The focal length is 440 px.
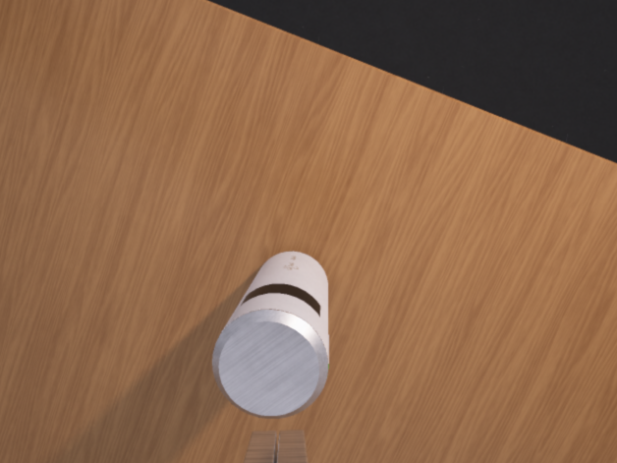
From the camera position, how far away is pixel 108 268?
1.082 feet

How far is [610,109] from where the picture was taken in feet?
3.570

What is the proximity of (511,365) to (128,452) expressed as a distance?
311mm

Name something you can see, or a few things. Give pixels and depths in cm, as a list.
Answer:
- can (276, 340): 19.1 cm

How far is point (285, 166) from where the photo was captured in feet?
1.023

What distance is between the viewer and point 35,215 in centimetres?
32.6

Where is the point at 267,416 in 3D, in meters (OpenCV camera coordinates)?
(-0.018, 0.084, 0.198)

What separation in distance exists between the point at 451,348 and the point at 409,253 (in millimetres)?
81

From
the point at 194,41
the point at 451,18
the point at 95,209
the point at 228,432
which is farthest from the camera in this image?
the point at 451,18

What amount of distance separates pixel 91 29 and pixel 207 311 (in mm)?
216

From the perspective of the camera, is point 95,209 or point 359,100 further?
point 95,209

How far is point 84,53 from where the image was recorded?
1.001ft

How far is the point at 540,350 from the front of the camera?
0.326 m

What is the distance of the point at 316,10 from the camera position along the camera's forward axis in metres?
1.080

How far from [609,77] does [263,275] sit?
3.914ft

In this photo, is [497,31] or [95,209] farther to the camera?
[497,31]

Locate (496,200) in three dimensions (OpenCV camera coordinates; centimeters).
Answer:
(13.4, -2.2, 30.9)

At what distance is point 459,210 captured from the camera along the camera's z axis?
0.312 metres
